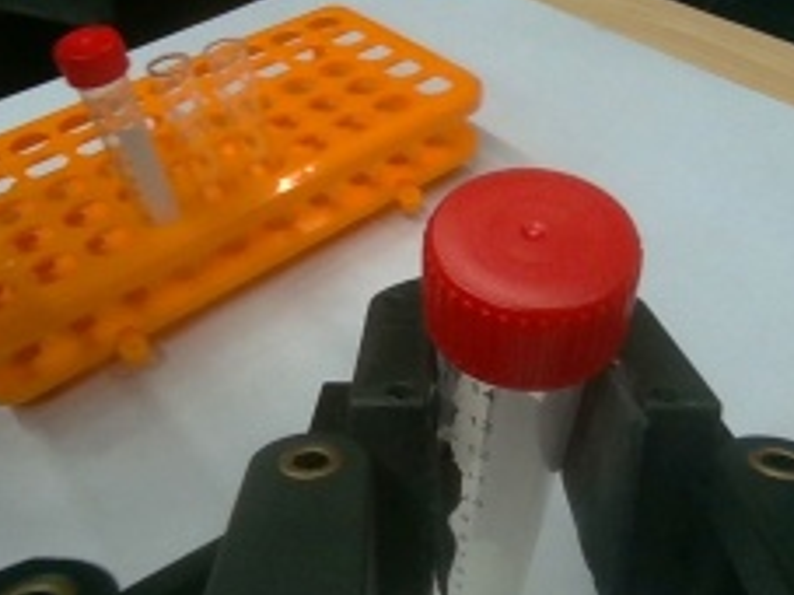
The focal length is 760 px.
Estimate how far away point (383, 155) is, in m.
0.323
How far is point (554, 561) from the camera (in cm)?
23.5
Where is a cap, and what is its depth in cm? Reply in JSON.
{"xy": [89, 50], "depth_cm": 23.4}
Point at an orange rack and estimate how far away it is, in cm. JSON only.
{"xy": [47, 281], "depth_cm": 27.8}
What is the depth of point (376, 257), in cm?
33.8
